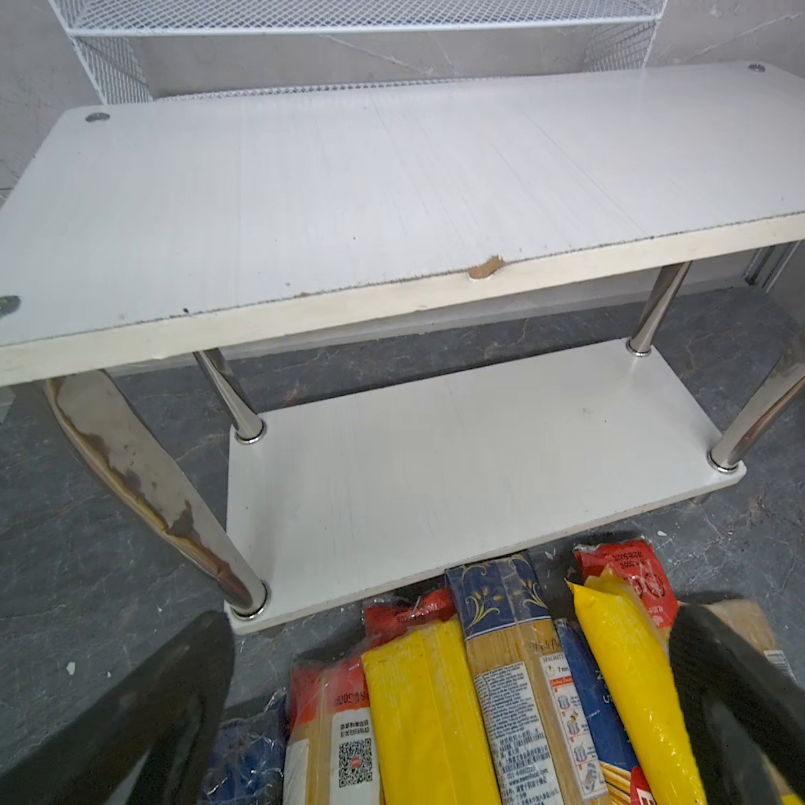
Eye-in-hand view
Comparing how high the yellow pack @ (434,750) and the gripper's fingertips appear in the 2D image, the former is lower.
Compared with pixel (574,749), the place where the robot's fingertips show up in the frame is higher.
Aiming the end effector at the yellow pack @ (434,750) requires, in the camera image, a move down.
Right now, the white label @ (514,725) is 28.1 centimetres from the gripper tips.
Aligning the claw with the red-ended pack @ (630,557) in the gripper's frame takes 17.1 centimetres to the right and 24.0 centimetres down.
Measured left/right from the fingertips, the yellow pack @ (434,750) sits 1.1 centimetres to the left.
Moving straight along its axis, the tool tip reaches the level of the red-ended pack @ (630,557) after 24.7 centimetres.
